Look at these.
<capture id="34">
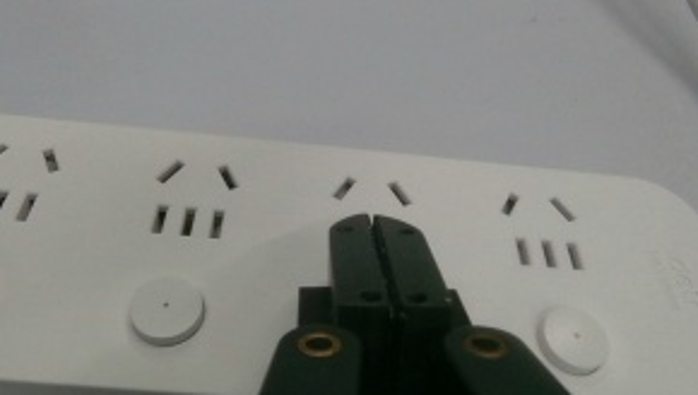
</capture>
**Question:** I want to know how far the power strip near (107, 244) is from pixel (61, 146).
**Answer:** 3.3 cm

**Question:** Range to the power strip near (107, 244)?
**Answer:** 10.8 cm

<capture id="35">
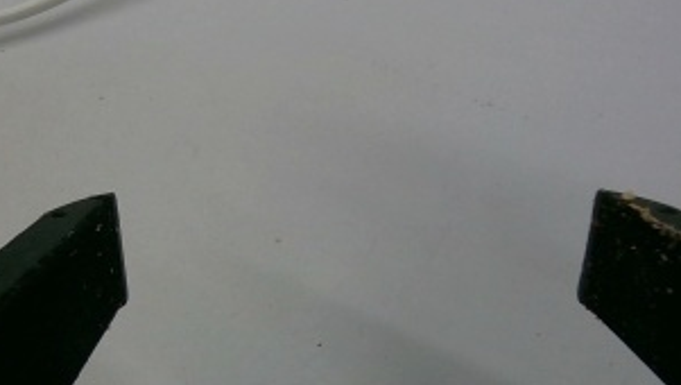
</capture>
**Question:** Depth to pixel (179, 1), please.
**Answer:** 23.9 cm

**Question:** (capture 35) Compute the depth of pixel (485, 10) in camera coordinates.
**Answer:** 23.1 cm

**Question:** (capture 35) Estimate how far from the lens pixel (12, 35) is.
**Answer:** 22.5 cm

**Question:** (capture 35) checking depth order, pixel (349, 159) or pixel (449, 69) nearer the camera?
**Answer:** pixel (349, 159)

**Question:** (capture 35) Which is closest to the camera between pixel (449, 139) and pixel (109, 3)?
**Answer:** pixel (449, 139)

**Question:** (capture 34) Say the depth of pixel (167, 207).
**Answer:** 11.7 cm

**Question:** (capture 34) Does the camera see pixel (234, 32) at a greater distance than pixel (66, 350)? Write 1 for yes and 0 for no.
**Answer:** 1

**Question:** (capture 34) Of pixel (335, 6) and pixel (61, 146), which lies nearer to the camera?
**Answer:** pixel (61, 146)

